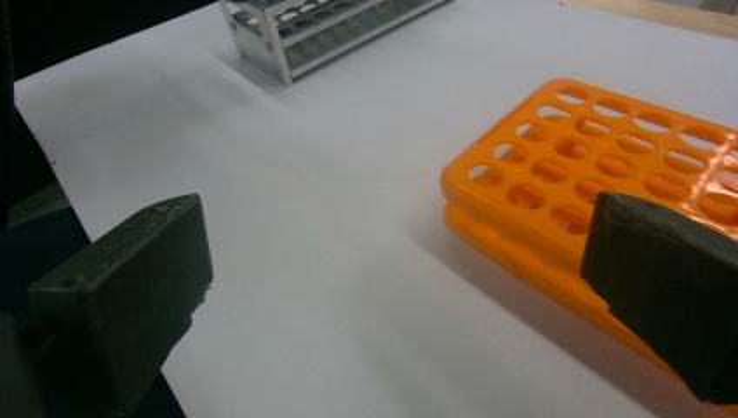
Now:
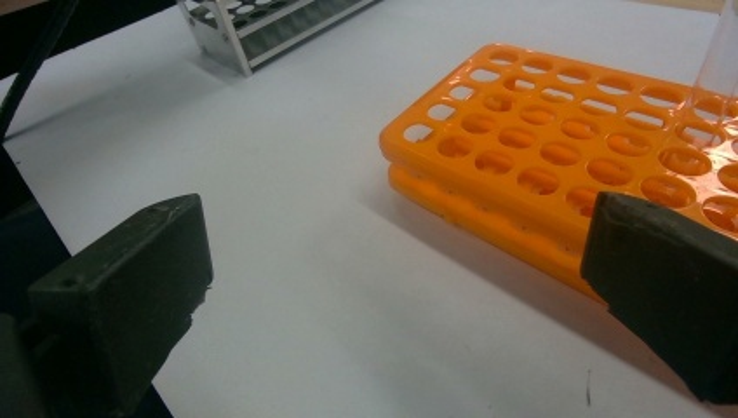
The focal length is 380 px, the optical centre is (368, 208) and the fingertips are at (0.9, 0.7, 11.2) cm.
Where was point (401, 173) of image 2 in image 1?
[458, 213]
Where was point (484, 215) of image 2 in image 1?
[550, 270]
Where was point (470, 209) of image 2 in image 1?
[534, 262]
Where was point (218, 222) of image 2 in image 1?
[255, 247]
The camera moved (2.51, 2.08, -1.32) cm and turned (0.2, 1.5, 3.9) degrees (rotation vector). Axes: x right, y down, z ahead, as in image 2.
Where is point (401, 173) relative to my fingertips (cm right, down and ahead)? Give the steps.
Same point in image 1: (458, 213)
Lens distortion: small
Corrected for the turn = (458, 213) rotated by (-0.2, -1.5, -3.9) degrees = (448, 209)
Parallax in x = 448 - 401 = 47 px
Pixels from centre = 448 - 368 = 80 px
Depth = (focal length * move right - pixels from centre * move ahead) / parallax = (380 * 2.51 - 80 * (-1.32)) / 47 = (953.8 - (-105.6)) / 47 = 1059.4 / 47 = 22.5 cm
Right of the camera = (x - centre x) * depth / focal length = (401 - 368) * 22.5 / 380 = 2.0 cm
Down from the camera = (y - centre y) * depth / focal length = (173 - 208) * 22.5 / 380 = -2.1 cm
Offset = (right, down, depth) - fingertips = (2.0, -2.1, 22.5) - (0.9, 0.7, 11.2) = (1.1, -2.8, 11.3) cm
Would closing now pinch that exact spot? no
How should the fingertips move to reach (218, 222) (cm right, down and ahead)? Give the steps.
Same point in image 1: (255, 247)
Lens distortion: small
Corrected for the turn = (255, 247) rotated by (-0.2, -1.5, -3.9) degrees = (247, 257)
Parallax in y = 257 - 222 = 35 px
Pixels from centre = 257 - 208 = 49 px
Depth = (focal length * move down - pixels from centre * move ahead) / parallax = (380 * 2.08 - 49 * (-1.32)) / 35 = (790.4 - (-64.68)) / 35 = 855.08 / 35 = 24.4 cm
Right of the camera = (x - centre x) * depth / focal length = (218 - 368) * 24.4 / 380 = -9.6 cm
Down from the camera = (y - centre y) * depth / focal length = (222 - 208) * 24.4 / 380 = 0.9 cm
Offset = (right, down, depth) - fingertips = (-9.6, 0.9, 24.4) - (0.9, 0.7, 11.2) = (-10.5, 0.2, 13.2) cm
Would closing now pinch that exact spot? no
